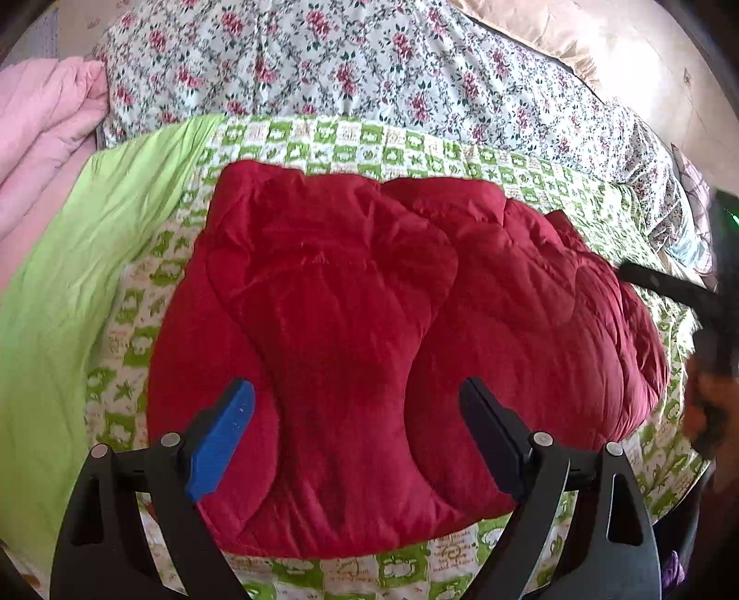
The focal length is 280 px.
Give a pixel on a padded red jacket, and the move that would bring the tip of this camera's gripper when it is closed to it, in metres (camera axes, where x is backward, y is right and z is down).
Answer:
(369, 323), offset (-0.025, 0.008, -0.023)

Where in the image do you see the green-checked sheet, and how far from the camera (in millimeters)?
(415, 153), 444 millimeters

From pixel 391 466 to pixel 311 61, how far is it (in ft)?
1.75

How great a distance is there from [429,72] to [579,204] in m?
0.43

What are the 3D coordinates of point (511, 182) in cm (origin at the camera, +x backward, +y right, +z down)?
(-46.0, 30.3, -23.2)

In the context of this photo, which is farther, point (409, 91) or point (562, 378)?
point (409, 91)

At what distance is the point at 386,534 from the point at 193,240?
34.2 cm

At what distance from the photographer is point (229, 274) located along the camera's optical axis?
0.17 meters

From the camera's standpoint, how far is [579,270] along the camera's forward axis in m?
0.21

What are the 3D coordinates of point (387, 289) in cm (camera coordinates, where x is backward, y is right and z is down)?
(-17.3, 1.9, -0.8)

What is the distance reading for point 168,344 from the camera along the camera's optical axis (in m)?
0.14

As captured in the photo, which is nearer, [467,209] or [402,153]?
[467,209]

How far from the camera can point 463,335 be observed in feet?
0.51

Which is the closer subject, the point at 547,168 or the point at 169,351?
the point at 169,351

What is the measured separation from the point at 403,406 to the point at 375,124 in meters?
0.48

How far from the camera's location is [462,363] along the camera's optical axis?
14.5cm

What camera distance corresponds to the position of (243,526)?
102 mm

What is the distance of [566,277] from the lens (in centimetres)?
19.6

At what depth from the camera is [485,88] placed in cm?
38.8

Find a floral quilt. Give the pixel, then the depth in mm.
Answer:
(347, 69), 362 mm

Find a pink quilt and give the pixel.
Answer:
(41,120)
